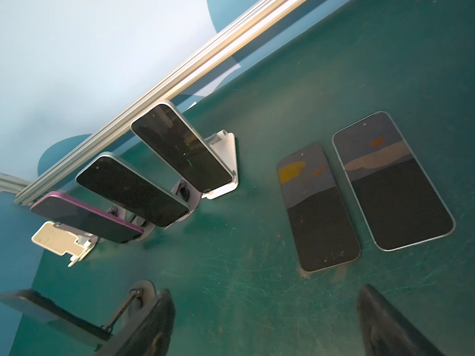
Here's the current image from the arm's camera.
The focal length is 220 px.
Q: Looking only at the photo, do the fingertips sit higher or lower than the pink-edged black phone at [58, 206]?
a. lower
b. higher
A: a.
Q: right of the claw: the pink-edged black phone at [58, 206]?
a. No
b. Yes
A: a.
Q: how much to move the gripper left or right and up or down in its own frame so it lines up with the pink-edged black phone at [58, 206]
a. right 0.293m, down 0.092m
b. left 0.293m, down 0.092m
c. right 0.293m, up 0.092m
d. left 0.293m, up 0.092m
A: b.
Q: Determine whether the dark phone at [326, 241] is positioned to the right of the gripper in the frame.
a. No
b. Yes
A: b.
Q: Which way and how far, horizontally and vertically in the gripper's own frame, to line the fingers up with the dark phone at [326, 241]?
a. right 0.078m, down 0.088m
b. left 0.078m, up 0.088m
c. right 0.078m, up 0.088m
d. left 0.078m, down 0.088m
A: a.
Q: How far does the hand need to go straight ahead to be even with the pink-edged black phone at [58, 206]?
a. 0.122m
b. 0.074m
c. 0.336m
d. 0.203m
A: d.
